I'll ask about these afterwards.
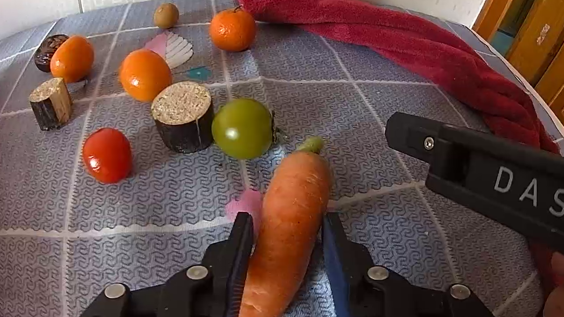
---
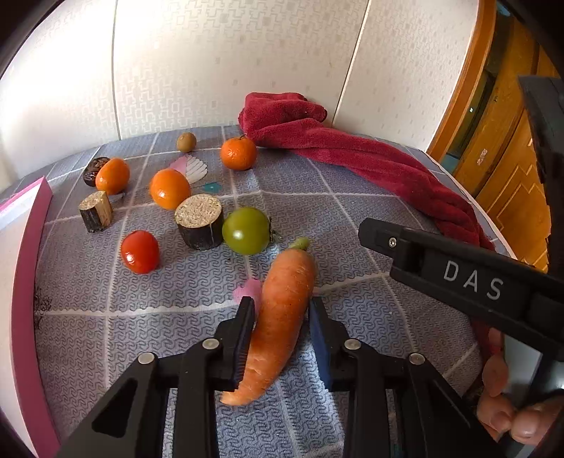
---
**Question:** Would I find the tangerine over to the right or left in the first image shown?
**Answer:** Left

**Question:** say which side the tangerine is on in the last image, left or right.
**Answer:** Left

